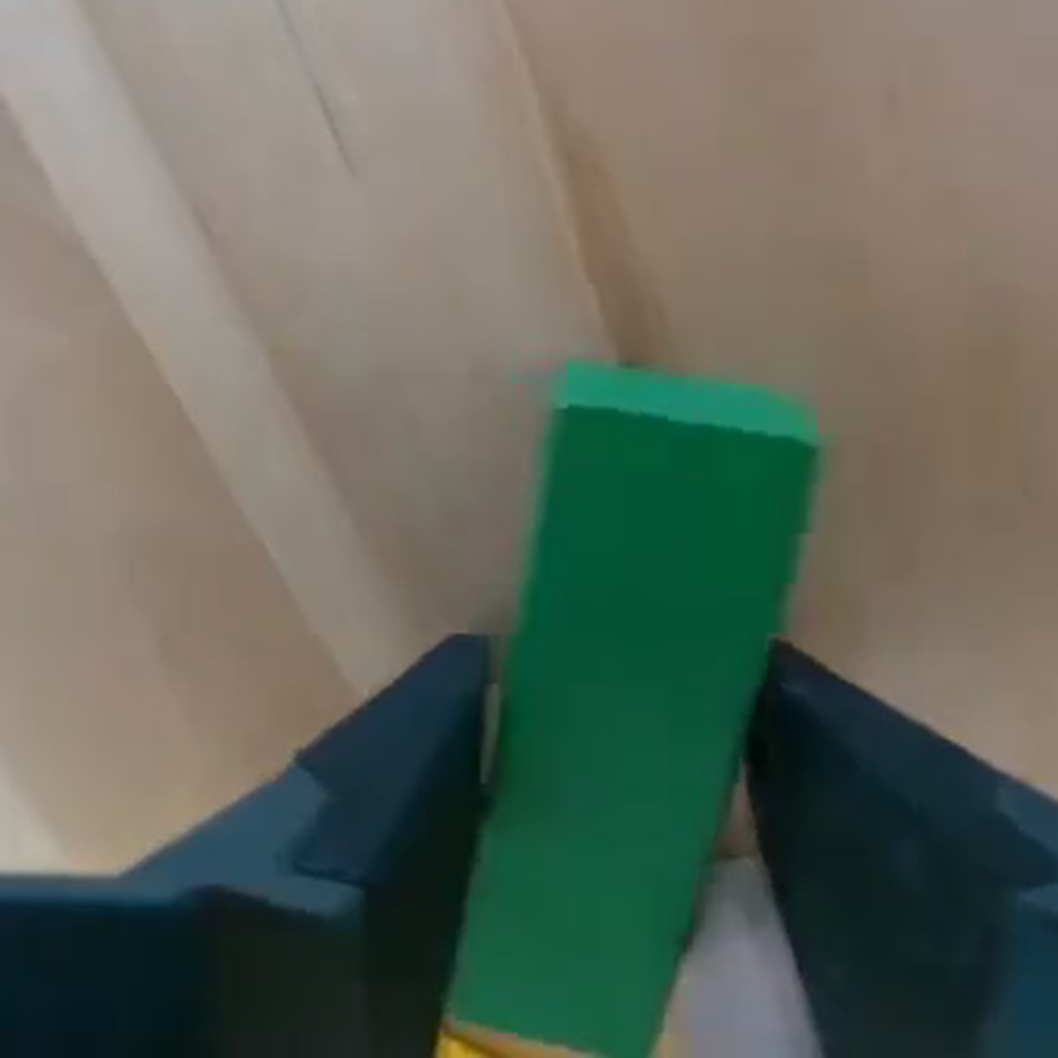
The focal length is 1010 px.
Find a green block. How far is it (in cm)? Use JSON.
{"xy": [681, 454], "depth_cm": 7.9}
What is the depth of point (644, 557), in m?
0.083
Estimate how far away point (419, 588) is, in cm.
10.4
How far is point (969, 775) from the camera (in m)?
0.071
